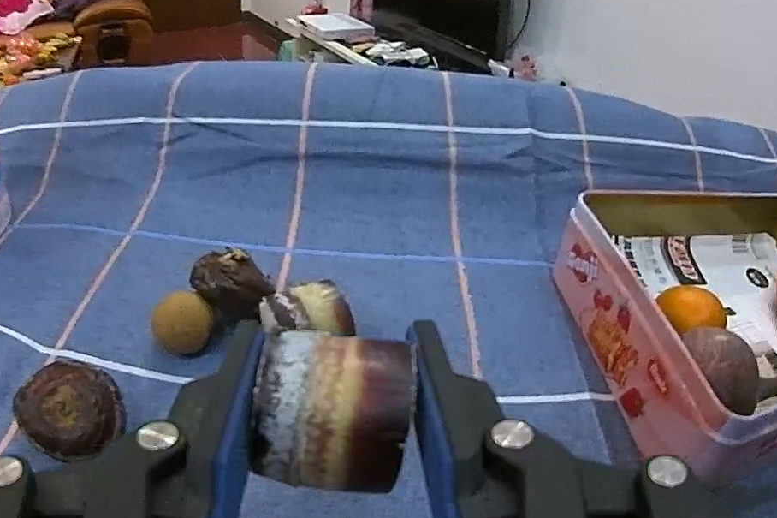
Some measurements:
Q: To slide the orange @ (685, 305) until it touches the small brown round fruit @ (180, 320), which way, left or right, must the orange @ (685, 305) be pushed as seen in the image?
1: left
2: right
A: 1
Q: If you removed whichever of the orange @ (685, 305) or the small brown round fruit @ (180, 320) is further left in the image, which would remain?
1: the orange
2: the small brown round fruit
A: 1
